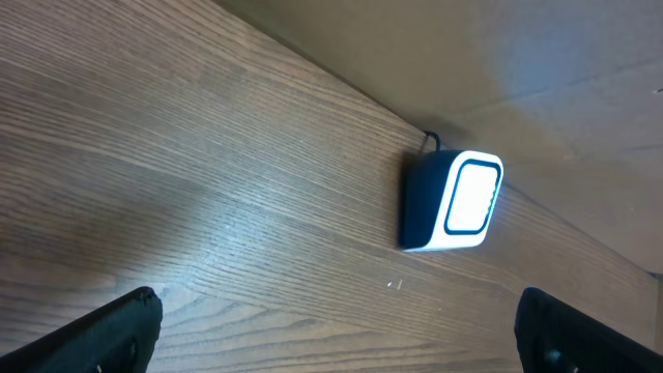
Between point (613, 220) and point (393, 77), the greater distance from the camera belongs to point (613, 220).
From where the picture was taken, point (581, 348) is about 0.067 metres away.
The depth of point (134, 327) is 0.084 metres.
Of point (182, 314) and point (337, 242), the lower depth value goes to point (182, 314).
